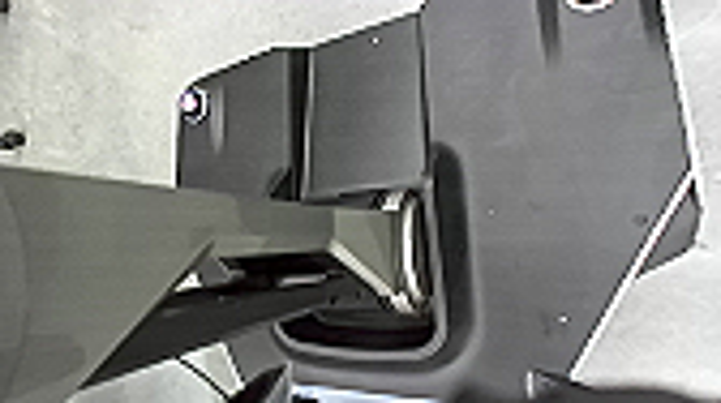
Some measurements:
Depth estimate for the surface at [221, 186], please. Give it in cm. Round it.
57cm
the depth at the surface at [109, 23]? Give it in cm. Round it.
115cm
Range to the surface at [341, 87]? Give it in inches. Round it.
22in
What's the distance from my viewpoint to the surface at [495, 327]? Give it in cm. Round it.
37cm
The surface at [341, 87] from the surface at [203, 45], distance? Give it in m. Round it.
0.61m
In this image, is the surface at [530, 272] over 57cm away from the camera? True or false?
False
